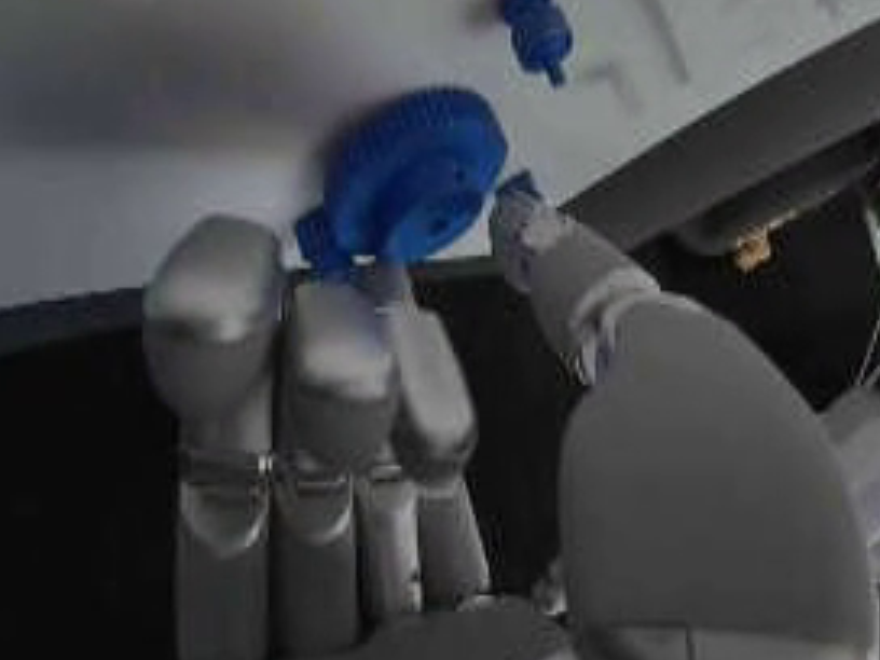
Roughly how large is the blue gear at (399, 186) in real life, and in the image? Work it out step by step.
Physical span: about 7.4 cm
Endpoints: (304, 251), (495, 123)
Span in pixels = sqrt((495 - 304)^2 + (251 - 123)^2) = 230 px
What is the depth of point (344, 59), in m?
0.088
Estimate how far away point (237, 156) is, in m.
0.098
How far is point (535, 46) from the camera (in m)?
0.088
